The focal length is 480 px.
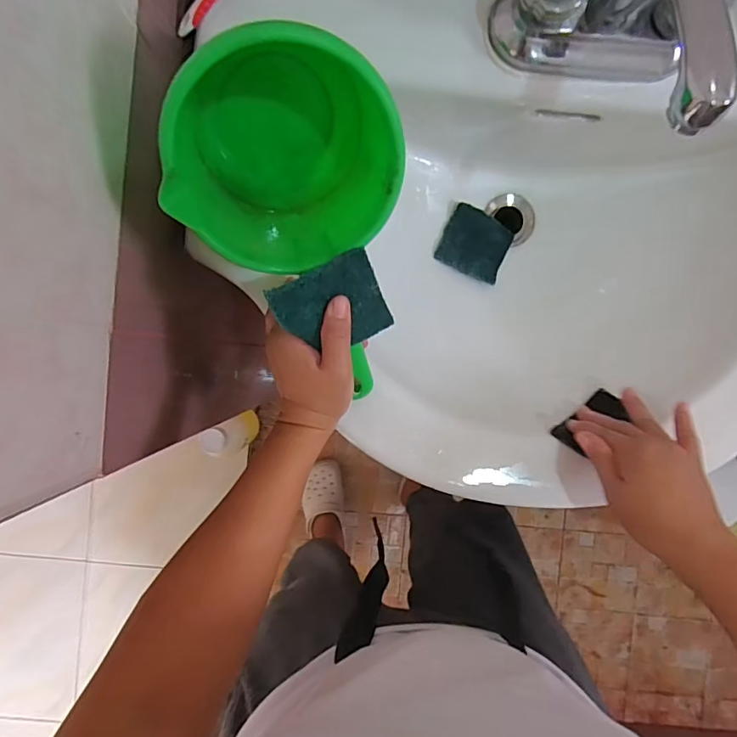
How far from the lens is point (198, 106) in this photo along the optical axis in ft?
1.133

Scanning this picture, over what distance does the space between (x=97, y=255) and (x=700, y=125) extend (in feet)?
1.166

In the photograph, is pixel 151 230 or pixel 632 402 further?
pixel 632 402

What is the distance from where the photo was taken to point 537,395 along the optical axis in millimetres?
477

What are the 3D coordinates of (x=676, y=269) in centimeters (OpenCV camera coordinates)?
(31.3, -10.1, 49.3)

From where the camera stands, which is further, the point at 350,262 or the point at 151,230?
the point at 151,230

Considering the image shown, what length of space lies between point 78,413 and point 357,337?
187mm

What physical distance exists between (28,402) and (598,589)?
1344mm

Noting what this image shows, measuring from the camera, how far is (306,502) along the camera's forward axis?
1.165 metres

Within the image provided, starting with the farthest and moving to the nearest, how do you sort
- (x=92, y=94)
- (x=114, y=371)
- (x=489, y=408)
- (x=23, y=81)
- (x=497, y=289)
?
(x=497, y=289)
(x=489, y=408)
(x=114, y=371)
(x=92, y=94)
(x=23, y=81)

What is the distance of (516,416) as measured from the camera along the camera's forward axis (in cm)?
45.8

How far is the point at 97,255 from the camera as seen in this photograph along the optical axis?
0.297m

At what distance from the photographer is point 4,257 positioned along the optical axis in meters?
0.224

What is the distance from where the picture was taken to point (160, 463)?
1247mm

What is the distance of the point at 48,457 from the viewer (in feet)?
0.895

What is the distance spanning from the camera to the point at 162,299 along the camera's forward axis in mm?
391

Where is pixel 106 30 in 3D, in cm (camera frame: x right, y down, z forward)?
(-15.2, -19.6, 28.1)

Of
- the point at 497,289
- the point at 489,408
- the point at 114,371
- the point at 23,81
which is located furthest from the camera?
the point at 497,289

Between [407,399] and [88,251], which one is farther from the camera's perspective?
[407,399]

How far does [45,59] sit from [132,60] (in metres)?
0.093

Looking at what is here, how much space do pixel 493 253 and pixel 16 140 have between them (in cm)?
44.1

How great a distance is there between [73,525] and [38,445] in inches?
43.66

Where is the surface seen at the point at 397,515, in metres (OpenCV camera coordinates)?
(0.073, 0.367, 1.207)
